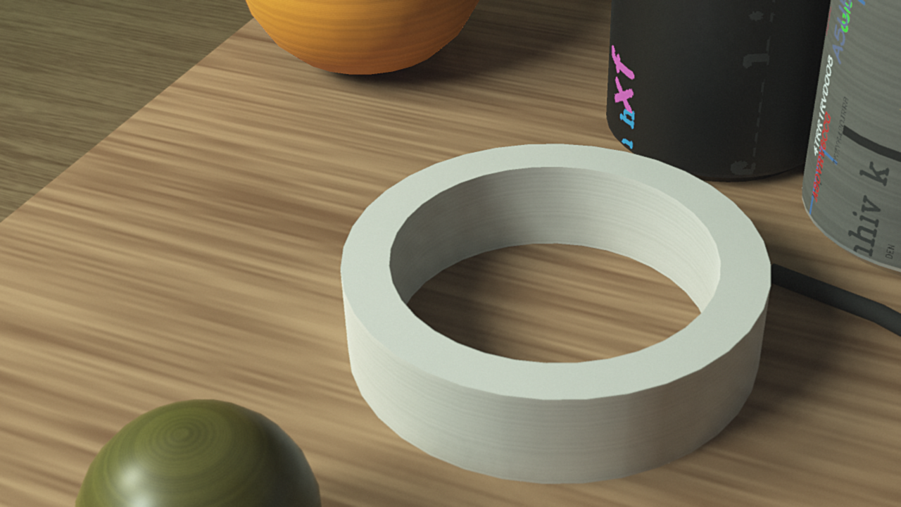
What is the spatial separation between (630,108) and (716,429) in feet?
0.376

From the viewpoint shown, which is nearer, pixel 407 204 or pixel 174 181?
pixel 407 204

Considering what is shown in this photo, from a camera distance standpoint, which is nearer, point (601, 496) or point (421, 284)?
point (601, 496)

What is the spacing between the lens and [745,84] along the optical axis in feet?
1.125

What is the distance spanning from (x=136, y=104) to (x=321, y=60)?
1.430m

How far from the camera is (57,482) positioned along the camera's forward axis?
279 mm

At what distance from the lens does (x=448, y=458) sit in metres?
0.280

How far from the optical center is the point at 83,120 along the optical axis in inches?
68.40

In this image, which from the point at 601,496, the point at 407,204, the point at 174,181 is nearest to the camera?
the point at 601,496

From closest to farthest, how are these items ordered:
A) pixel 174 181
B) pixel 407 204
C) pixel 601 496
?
1. pixel 601 496
2. pixel 407 204
3. pixel 174 181

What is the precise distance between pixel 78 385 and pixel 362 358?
7.0 cm

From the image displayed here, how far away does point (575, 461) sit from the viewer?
0.888 feet

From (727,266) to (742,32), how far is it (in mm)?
73

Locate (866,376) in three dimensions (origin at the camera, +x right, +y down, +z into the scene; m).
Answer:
(0.096, 0.028, 0.299)

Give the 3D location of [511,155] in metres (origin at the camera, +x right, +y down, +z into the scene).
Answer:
(0.016, -0.025, 0.335)

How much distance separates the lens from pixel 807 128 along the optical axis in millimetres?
358

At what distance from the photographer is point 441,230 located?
32.9 cm

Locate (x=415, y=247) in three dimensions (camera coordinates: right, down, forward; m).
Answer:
(-0.009, -0.001, 0.322)

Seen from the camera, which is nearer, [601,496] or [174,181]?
[601,496]

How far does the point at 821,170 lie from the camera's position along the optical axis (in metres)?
0.332

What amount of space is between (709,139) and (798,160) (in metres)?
0.028

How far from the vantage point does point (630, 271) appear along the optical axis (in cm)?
33.4
